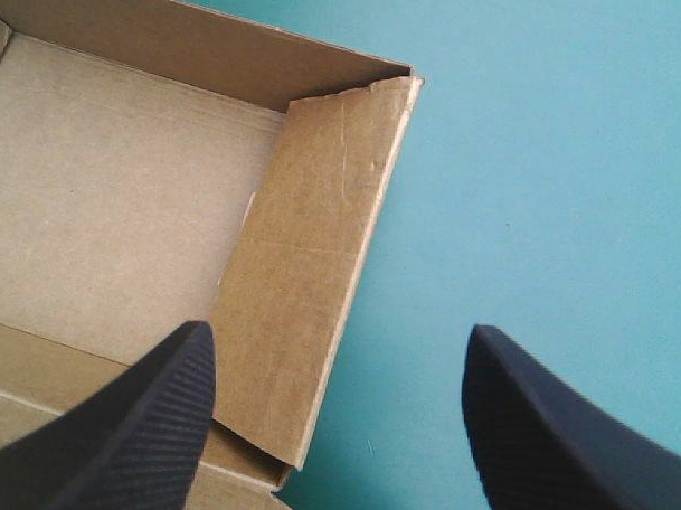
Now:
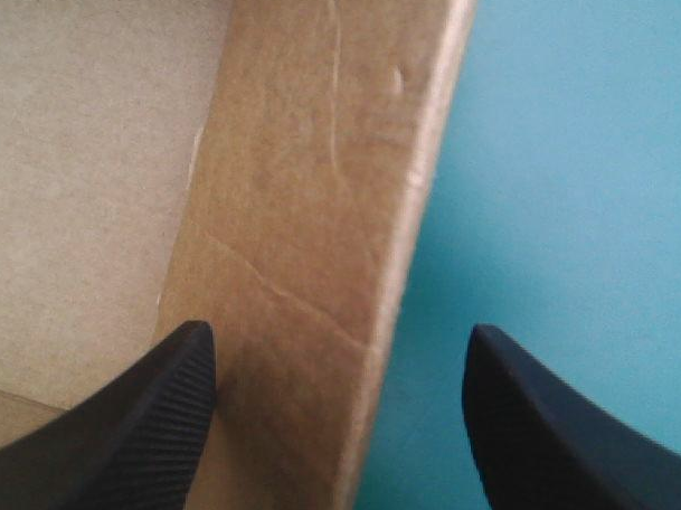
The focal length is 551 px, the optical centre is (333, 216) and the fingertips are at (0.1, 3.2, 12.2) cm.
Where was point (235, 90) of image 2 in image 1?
[281, 173]
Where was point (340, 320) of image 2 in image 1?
[346, 250]
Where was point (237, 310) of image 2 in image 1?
[285, 266]
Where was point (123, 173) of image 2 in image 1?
[197, 222]
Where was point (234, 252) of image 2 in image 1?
[281, 243]
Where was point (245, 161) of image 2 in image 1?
[289, 204]
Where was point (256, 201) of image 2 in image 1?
[297, 219]
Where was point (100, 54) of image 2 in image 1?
[192, 155]
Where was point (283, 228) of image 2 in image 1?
[315, 226]
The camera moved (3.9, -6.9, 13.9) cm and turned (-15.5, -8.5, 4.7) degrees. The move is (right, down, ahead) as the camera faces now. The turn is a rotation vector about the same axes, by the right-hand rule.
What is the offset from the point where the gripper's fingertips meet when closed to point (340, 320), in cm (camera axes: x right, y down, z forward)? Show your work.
In image 1: (346, 250)
Lens distortion: small
With the camera's turn undone = (346, 250) rotated by (15.5, 8.5, -4.7) degrees = (427, 94)
Shift in y = 94 - 320 = -226 px
Pixels from centre = 94 - 216 = -122 px
Depth = (focal length * move down - pixels from centre * move ahead) / shift = (551 * (-6.9) - (-122) * 13.9) / (-226) = (-3801.9 - (-1695.8)) / (-226) = -2106.1 / (-226) = 9.3 cm
Right of the camera = (x - centre x) * depth / focal length = (340 - 333) * 9.3 / 551 = 0.1 cm
Down from the camera = (y - centre y) * depth / focal length = (320 - 216) * 9.3 / 551 = 1.8 cm
From the fingertips = (right, down, depth) - fingertips = (0.1, 1.8, 9.3) - (0.1, 3.2, 12.2) = (0.0, -1.4, -2.9) cm
Between the fingers? no
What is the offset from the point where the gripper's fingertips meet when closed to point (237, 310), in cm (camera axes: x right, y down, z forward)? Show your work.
In image 1: (285, 266)
Lens distortion: small
With the camera's turn undone = (285, 266) rotated by (15.5, 8.5, -4.7) degrees = (365, 116)
Shift in y = 116 - 310 = -194 px
Pixels from centre = 116 - 216 = -100 px
Depth = (focal length * move down - pixels from centre * move ahead) / shift = (551 * (-6.9) - (-100) * 13.9) / (-194) = (-3801.9 - (-1390)) / (-194) = -2411.9 / (-194) = 12.4 cm
Right of the camera = (x - centre x) * depth / focal length = (237 - 333) * 12.4 / 551 = -2.2 cm
Down from the camera = (y - centre y) * depth / focal length = (310 - 216) * 12.4 / 551 = 2.1 cm
From the fingertips = (right, down, depth) - fingertips = (-2.2, 2.1, 12.4) - (0.1, 3.2, 12.2) = (-2.3, -1.1, 0.2) cm
Between the fingers? maybe
